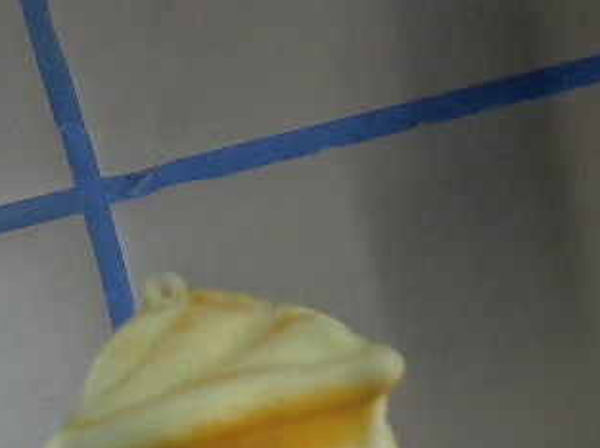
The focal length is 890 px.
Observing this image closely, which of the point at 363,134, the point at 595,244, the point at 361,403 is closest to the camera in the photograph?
the point at 361,403

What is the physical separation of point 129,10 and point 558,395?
0.221 m

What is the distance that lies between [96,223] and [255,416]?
0.640 feet

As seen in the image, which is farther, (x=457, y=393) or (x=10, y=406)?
(x=457, y=393)

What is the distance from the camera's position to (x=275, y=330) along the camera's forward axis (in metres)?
0.154

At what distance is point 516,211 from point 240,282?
10.5cm

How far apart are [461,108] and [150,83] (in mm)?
112

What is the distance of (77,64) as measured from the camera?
0.309 meters

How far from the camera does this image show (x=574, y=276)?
13.92 inches

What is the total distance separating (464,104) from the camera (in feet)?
1.094

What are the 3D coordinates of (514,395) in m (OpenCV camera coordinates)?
(0.083, 0.068, 0.361)

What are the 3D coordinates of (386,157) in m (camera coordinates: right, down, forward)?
(0.031, -0.024, 0.333)

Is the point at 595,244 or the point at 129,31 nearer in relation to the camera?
the point at 129,31

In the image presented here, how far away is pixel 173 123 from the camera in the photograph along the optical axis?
0.319m

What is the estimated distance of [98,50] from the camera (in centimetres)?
30.9

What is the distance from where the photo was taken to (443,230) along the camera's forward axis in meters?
0.342

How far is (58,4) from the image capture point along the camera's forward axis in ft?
0.998

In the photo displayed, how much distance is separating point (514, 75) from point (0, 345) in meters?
0.213

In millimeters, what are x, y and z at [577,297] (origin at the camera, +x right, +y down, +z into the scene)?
(105, 29, 356)

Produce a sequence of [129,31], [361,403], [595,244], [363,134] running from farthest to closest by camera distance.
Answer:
[595,244] → [363,134] → [129,31] → [361,403]

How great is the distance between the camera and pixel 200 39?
31.4 centimetres

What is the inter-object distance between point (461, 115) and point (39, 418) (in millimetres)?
195

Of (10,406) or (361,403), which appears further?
(10,406)
